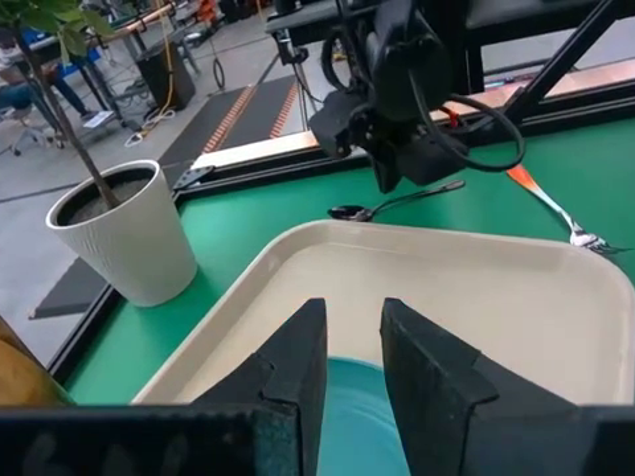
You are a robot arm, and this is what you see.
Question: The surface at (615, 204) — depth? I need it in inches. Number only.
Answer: 17.0

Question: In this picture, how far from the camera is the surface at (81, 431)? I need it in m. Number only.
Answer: 0.035

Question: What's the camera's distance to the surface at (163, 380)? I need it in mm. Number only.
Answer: 383

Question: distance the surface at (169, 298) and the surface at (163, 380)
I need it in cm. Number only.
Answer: 15.2

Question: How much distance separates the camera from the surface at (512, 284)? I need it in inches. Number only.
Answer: 15.1

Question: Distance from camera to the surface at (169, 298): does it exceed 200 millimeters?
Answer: yep

